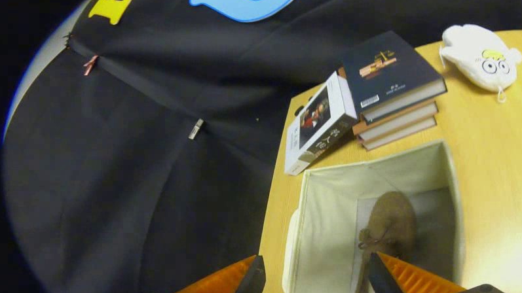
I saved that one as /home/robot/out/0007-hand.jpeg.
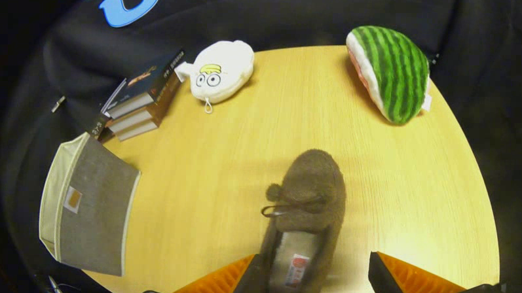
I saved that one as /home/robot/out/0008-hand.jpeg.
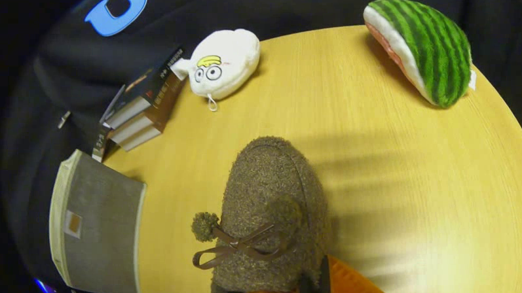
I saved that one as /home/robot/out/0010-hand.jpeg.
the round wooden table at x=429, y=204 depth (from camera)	17.3 centimetres.
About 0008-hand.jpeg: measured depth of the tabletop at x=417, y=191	24.3 centimetres.
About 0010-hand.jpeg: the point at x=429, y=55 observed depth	18.5 centimetres.
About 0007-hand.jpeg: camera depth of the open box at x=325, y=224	31.1 centimetres.
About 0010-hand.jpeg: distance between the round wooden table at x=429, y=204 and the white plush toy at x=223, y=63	42.3 centimetres.
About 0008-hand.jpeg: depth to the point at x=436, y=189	23.2 centimetres.
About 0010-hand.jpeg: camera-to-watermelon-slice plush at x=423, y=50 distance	18.8 centimetres.
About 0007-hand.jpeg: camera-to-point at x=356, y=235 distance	35.1 centimetres.
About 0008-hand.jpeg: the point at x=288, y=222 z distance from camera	21.0 centimetres.
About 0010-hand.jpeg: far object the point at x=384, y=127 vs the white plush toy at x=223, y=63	The white plush toy at x=223, y=63.
